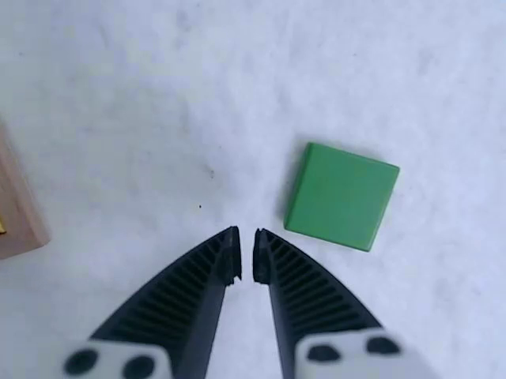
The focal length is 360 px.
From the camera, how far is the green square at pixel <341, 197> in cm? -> 13.8
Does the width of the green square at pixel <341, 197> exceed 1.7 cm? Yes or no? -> Yes
